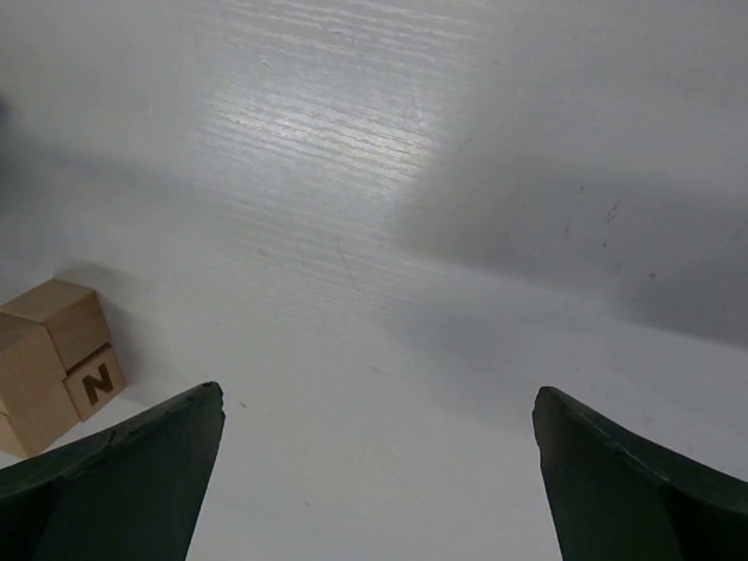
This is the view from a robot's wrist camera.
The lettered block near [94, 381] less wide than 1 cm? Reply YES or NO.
NO
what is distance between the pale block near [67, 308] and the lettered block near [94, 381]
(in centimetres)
approx 4.5 cm
